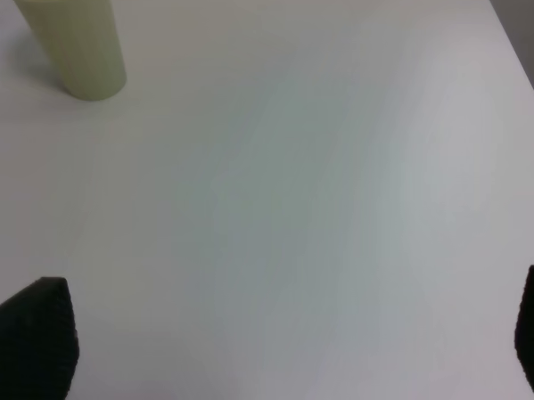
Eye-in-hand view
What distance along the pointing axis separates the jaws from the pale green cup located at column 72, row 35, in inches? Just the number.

10.7

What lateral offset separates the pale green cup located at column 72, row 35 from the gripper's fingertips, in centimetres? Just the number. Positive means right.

-13.4

